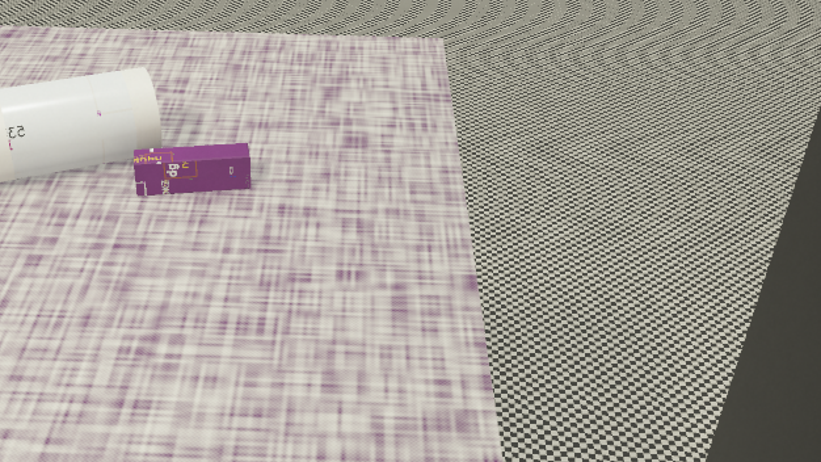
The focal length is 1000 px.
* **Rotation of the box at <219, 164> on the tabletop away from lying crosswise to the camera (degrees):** 13
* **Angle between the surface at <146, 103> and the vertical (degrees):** 38
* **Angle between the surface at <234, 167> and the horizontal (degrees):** 90
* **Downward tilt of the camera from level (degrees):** 35
